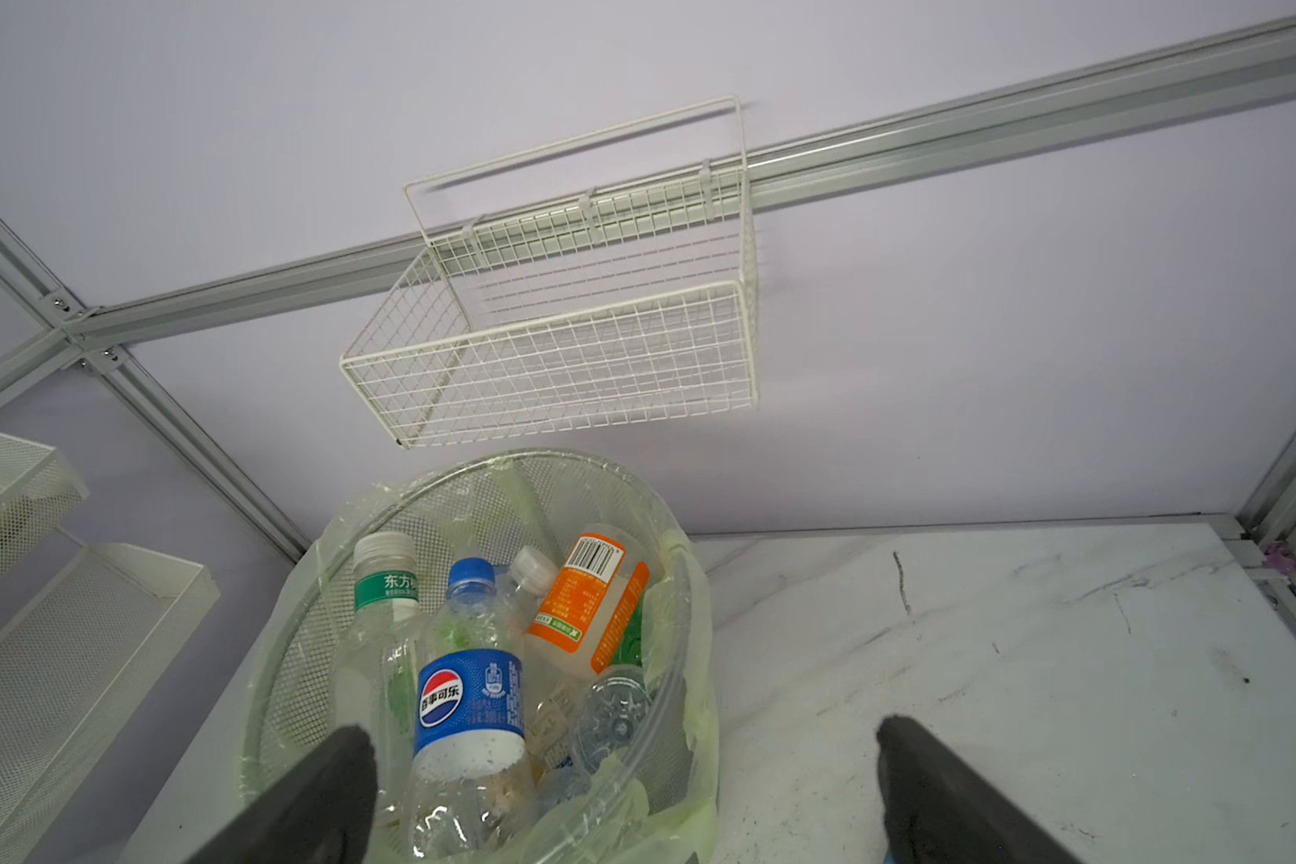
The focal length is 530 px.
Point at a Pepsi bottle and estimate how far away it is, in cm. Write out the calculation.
Position in the image: (467, 782)
Edge pixels: (417, 708), (521, 708)
Apparent size = 521 − 417 = 104 px
Real size ≈ 5.3 cm
Depth = focal length × real size / apparent size = 530 × 5.3 / 104 = 27.0 cm
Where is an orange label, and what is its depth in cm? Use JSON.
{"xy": [567, 611], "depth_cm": 34.0}
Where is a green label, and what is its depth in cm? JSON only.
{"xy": [384, 586], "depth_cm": 34.8}
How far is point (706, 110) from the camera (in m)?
0.367
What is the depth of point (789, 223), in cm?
41.2
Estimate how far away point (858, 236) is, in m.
0.410
